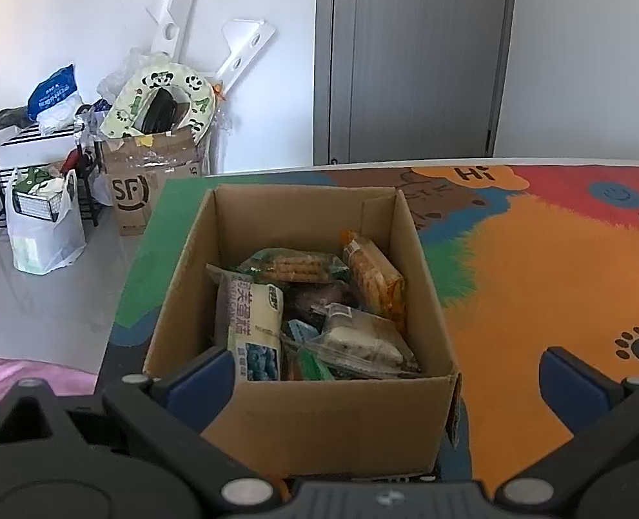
- Pick the farther one: the spot at <523, 272> or the spot at <633, 147>.
- The spot at <633, 147> is deeper.
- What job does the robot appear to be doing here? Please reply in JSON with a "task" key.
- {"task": "packing or unpacking packaged food in a box"}
- how far away is the white-and-blue cake packet at <255, 323> from the camera in this shot
A rough figure will do.
- Maybe 31 centimetres.
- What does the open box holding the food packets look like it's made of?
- Brown cardboard
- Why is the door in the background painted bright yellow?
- It isn't yellow; it's grey.
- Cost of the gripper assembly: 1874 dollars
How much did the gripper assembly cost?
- The gripper assembly cost 1874 dollars.
- which is nearer, the spot at <288, 29> or the orange cracker packet at <374, 275>
- The orange cracker packet at <374, 275> is closer.
